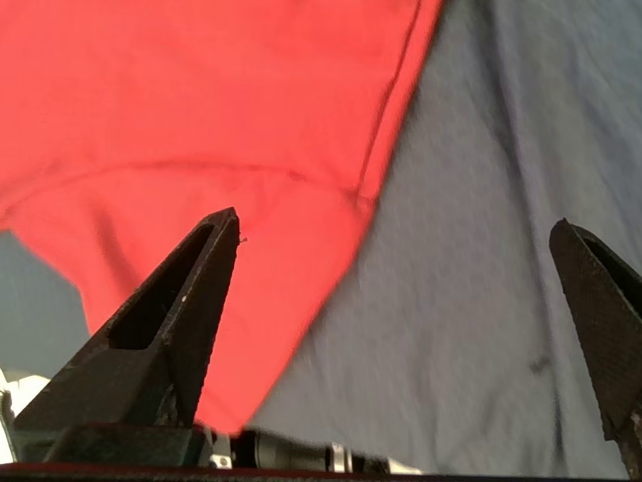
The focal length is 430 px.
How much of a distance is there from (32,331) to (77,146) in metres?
0.140

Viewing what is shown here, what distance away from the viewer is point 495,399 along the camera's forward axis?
18.5cm

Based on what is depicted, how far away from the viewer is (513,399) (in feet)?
0.596

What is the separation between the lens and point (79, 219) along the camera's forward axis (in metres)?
0.235

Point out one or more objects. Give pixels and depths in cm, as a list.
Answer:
- sleeve (209, 200): 20.4 cm

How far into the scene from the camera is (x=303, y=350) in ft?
0.707

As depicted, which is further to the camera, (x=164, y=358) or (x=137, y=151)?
(x=137, y=151)

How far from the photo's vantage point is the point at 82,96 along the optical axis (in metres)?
0.219

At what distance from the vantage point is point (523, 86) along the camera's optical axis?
5.86 inches

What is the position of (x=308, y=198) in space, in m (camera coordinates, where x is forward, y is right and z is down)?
(0.184, -0.005, -0.018)

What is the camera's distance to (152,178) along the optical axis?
0.700 feet

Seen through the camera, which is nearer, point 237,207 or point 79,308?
point 237,207

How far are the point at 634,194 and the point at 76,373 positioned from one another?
17.0cm

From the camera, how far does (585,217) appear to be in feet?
0.493

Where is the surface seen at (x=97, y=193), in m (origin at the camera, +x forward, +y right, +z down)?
(0.227, -0.112, -0.024)

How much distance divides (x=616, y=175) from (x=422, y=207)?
71 millimetres

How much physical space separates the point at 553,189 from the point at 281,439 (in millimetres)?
203

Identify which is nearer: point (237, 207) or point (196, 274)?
point (196, 274)
